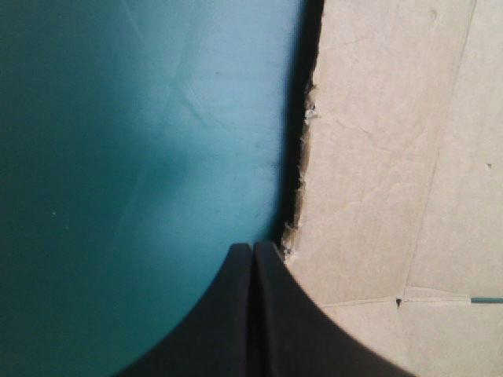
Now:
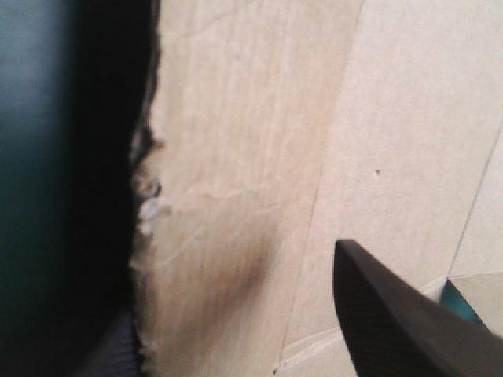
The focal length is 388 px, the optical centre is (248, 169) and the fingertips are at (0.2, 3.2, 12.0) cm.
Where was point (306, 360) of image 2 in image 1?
[426, 307]
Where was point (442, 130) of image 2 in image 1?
out of view
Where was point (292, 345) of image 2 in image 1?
[414, 289]
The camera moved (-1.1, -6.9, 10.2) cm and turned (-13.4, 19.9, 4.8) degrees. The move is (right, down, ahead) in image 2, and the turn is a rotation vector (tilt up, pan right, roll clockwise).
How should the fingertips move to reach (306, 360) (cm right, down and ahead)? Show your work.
Same point in image 1: (426, 307)
Lens distortion: small
Without the rotation = (426, 307) rotated by (13.4, -19.9, -4.8) degrees = (281, 195)
Parallax in y = 195 - 360 = -165 px
Pixels from centre = 195 - 169 = 26 px
Depth = (focal length × move down - pixels from centre × move ahead) / parallax = (388 × (-6.9) - 26 × 10.2) / (-165) = (-2677.2 - 265.2) / (-165) = -2942.4 / (-165) = 17.8 cm
Right of the camera = (x - centre x) × depth / focal length = (306 - 248) × 17.8 / 388 = 2.7 cm
Down from the camera = (y - centre y) × depth / focal length = (360 - 169) × 17.8 / 388 = 8.8 cm
Offset = (right, down, depth) - fingertips = (2.7, 8.8, 17.8) - (0.2, 3.2, 12.0) = (2.5, 5.6, 5.8) cm
Between the fingers? no
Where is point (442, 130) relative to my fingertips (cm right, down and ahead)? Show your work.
Same point in image 1: out of view, so can't triangulate
Depth by eye ≈ 18.9 cm
Right of the camera = (x - centre x) × depth / focal length = (442 - 248) × 18.9 / 388 = 9.4 cm
Down from the camera = (y - centre y) × depth / focal length = (130 - 169) × 18.9 / 388 = -1.9 cm
Offset = (right, down, depth) - fingertips = (9.4, -1.9, 18.9) - (0.2, 3.2, 12.0) = (9.2, -5.1, 6.9) cm
Between the fingers? no
